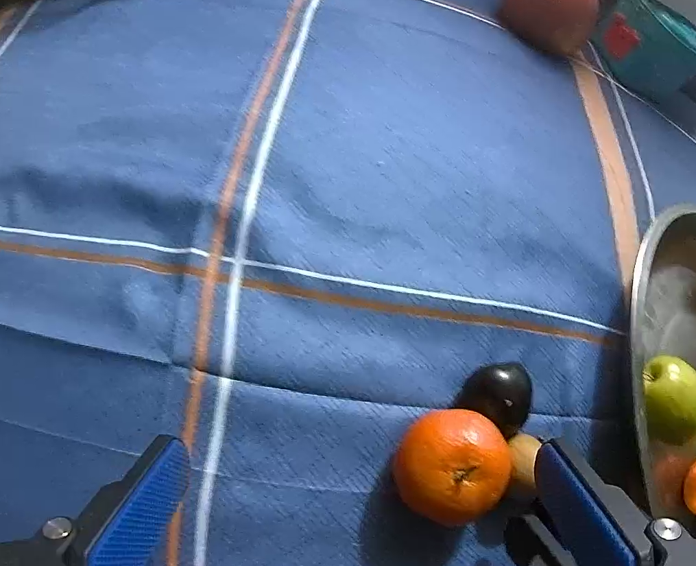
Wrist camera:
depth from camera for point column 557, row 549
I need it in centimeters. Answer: 10.0 cm.
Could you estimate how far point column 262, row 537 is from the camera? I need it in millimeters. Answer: 122 mm.
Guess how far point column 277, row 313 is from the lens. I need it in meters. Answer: 0.151 m.
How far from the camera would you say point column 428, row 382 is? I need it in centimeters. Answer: 15.4 cm.
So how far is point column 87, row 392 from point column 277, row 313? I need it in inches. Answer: 3.0 in.
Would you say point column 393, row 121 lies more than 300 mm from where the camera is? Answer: No.
